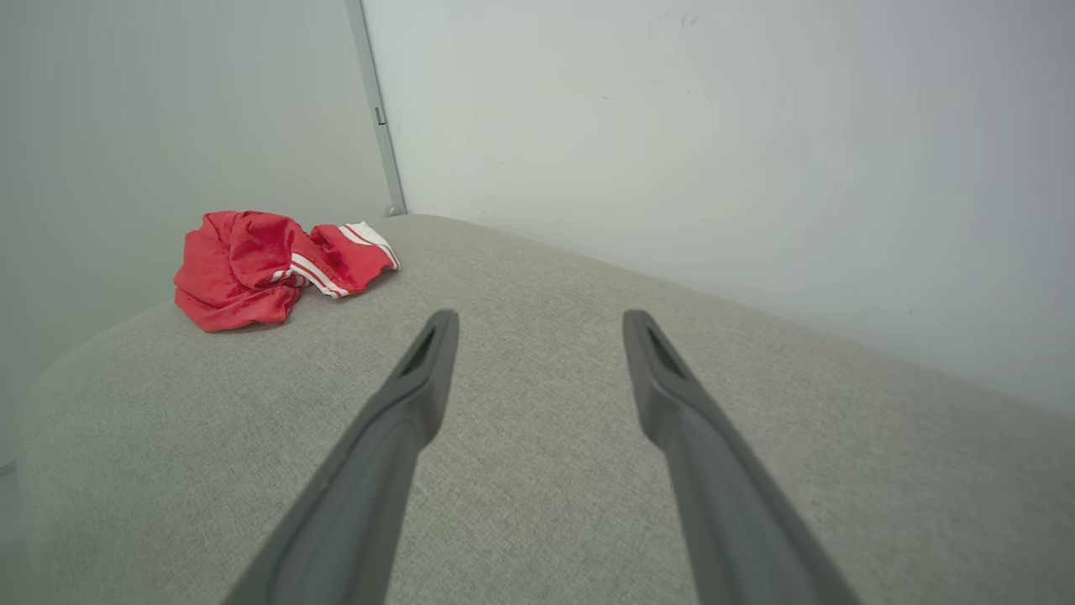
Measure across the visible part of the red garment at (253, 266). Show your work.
True size ≈ 22.1 cm
Opposite edges: (175, 276), (391, 251)
Size in the image = √((391 - 175)² + (276 - 251)²) = 217 px
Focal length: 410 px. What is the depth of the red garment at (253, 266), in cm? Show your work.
Distance = focal length · true size / size in the image = 410 · 22.1 / 217 = 41.8 cm
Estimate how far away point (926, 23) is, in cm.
35.5
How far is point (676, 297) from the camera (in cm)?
41.7
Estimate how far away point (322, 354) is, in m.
0.344
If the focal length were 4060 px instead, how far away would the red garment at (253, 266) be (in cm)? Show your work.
Distance = focal length · true size / size in the image = 4060 · 22.1 / 217 = 413.5 cm
